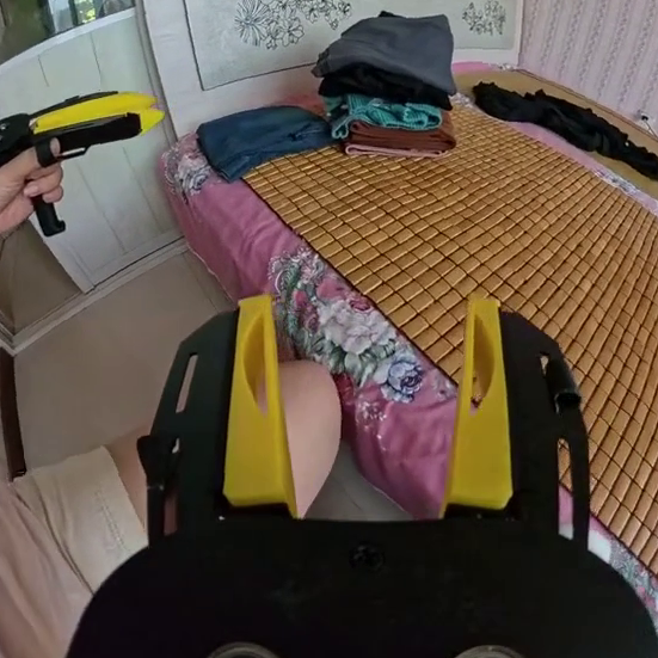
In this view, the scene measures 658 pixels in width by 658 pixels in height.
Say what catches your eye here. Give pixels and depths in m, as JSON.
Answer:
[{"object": "bamboo mat", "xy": [572, 281], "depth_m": 0.448}, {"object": "white headboard", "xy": [272, 13], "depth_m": 0.630}, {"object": "black garment", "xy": [572, 121], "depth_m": 0.743}, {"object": "navy garment", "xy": [259, 136], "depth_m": 0.623}]

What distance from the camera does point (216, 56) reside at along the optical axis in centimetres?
65.0

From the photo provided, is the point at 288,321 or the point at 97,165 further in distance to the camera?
the point at 97,165

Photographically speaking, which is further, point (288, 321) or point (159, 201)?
point (159, 201)

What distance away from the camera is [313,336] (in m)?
0.436

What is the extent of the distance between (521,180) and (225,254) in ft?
2.094

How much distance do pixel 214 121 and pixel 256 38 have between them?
0.276 meters

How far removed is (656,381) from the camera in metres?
0.341

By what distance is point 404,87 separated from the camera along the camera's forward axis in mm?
506

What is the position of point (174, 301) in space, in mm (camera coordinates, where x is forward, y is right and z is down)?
(1063, -518, -83)

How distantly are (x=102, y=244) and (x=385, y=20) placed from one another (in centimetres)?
103.6

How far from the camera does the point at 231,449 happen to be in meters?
0.072

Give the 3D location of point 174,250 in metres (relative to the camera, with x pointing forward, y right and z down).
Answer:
(1.172, -0.586, -0.282)

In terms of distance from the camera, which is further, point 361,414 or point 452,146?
point 452,146

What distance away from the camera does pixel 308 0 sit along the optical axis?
0.643 meters

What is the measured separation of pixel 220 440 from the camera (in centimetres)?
7.4

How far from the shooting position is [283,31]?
0.683 m

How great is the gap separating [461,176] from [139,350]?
1.016 metres
